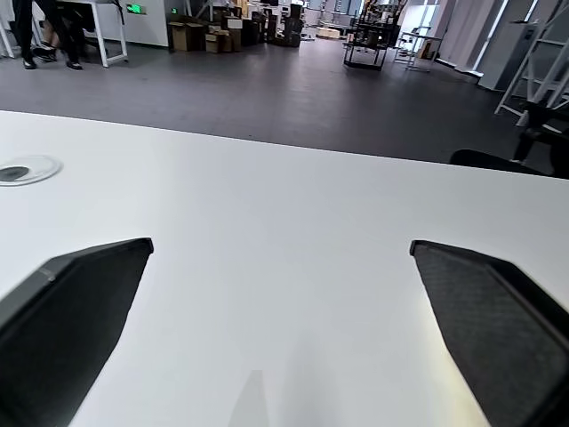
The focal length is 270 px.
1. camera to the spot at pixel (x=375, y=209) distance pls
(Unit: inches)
I'd say 11.1 inches.
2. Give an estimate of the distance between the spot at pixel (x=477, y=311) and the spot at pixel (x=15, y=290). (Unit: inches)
Close to 4.0 inches.
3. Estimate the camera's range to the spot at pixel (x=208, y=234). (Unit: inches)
Close to 8.6 inches.
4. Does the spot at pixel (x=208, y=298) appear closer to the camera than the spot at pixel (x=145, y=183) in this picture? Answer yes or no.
yes
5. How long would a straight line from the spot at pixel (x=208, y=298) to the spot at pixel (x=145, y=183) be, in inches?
About 6.0 inches.
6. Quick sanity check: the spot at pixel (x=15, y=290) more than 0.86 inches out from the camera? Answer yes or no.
yes
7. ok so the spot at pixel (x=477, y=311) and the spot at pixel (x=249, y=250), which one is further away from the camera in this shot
That's the spot at pixel (x=249, y=250).
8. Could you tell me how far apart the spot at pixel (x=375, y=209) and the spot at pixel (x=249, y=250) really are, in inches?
Straight line: 5.8 inches.
